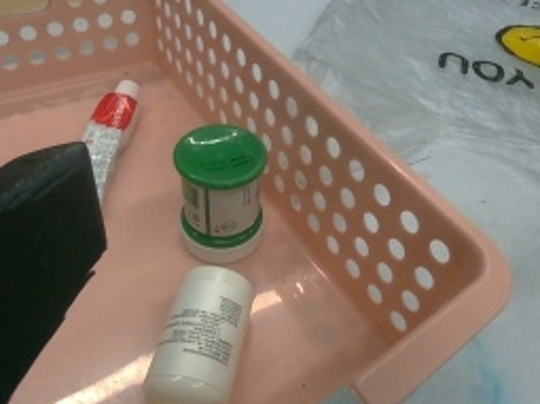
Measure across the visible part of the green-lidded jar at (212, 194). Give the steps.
Physical size ≈ 3.1 cm
Endpoints: (183, 194), (257, 194)
Size in pixels = 257 − 183 = 74 px
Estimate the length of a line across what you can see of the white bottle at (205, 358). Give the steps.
Physical size ≈ 3.0 cm
Endpoints: (157, 345), (237, 368)
Size in pixels = √((237 − 157)² + (368 − 345)²) = 83 px
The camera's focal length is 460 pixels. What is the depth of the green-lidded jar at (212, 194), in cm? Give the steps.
Distance from the camera = focal length × physical size ÷ size in pixels = 460 × 3.1 ÷ 74 = 19.3 cm
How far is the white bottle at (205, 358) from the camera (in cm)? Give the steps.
Distance from the camera = focal length × physical size ÷ size in pixels = 460 × 3.0 ÷ 83 = 16.6 cm
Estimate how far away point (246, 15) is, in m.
0.401
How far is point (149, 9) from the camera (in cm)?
30.2
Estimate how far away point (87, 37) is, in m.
0.293
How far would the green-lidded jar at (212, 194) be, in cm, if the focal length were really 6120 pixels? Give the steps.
Distance from the camera = focal length × physical size ÷ size in pixels = 6120 × 3.1 ÷ 74 = 256.4 cm
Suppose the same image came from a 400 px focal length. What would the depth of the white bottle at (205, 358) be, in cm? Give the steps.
Distance from the camera = focal length × physical size ÷ size in pixels = 400 × 3.0 ÷ 83 = 14.5 cm
